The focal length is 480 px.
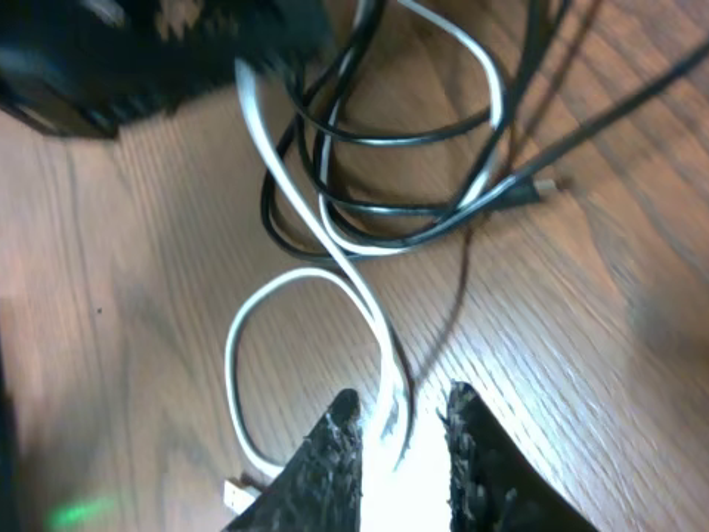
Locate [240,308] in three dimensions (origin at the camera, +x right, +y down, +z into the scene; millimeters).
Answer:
(-57, 21, 248)

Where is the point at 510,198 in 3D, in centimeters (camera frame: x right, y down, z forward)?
(5.6, -2.4, 16.8)

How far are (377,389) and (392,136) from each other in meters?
0.106

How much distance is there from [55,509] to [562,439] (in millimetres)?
327

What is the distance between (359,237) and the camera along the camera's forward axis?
0.202 meters

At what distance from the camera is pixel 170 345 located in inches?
10.94

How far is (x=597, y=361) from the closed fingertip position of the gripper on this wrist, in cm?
8.4

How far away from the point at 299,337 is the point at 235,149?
0.117 meters

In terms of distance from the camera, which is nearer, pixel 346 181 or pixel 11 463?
pixel 346 181

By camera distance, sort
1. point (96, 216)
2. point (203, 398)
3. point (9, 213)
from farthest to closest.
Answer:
1. point (9, 213)
2. point (96, 216)
3. point (203, 398)

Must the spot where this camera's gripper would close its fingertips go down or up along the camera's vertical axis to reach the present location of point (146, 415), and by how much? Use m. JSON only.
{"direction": "down", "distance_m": 0.050}

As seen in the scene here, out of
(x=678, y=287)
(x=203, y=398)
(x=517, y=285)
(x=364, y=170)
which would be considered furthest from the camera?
(x=203, y=398)

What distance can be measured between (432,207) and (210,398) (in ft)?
0.496

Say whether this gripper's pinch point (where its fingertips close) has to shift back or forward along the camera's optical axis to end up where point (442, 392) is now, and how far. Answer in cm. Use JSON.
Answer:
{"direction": "forward", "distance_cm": 7.9}

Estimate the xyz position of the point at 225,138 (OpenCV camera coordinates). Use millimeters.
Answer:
(-73, -73, 280)

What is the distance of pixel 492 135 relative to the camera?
17.4cm

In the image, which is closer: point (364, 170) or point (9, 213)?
point (364, 170)

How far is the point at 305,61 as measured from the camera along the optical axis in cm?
16.1

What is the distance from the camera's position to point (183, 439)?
257 millimetres

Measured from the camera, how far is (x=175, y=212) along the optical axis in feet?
0.975

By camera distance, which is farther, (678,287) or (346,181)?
(346,181)

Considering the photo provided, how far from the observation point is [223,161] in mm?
276

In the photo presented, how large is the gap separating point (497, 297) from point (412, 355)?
40 mm

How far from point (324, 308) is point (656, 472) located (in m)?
0.136

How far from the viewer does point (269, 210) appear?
246 millimetres

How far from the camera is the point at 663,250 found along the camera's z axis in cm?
13.7

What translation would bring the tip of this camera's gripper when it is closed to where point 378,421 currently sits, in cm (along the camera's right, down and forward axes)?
(0.2, 2.7, 9.3)
